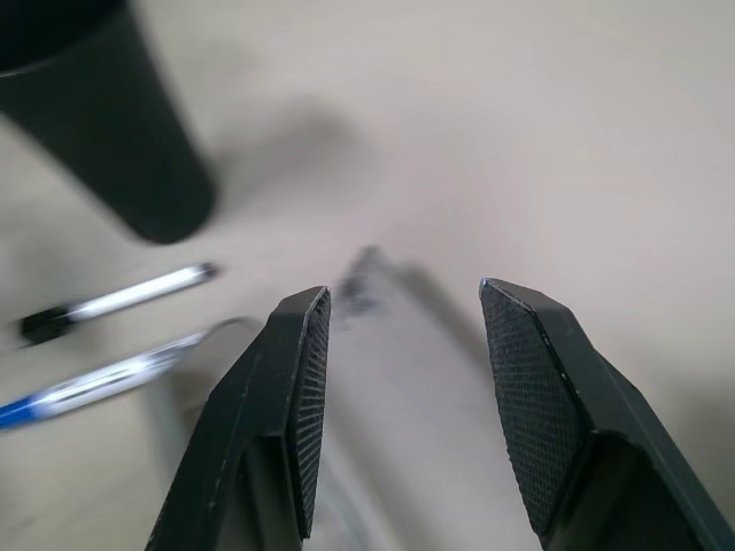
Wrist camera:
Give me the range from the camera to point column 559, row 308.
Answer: 3.1 in.
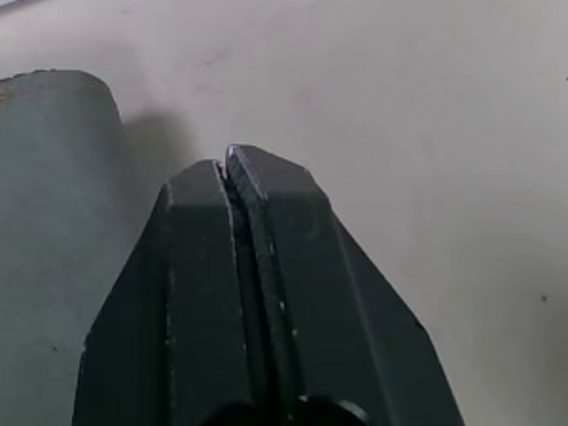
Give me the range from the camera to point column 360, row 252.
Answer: 3.1 in.
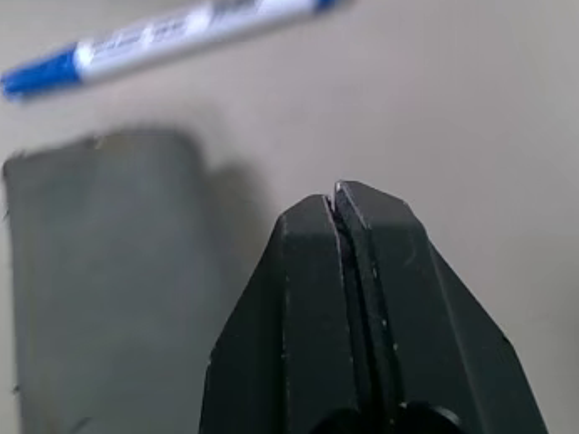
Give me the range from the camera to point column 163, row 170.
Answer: 7.0 in.
